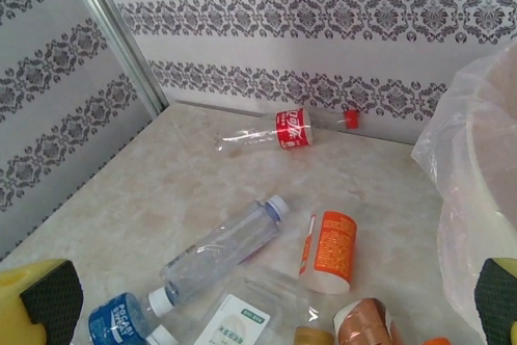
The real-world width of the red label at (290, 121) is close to 5 centimeters.
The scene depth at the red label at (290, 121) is 65 centimeters.
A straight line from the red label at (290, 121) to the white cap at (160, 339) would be 35 centimeters long.
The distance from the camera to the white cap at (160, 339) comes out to 46 centimeters.
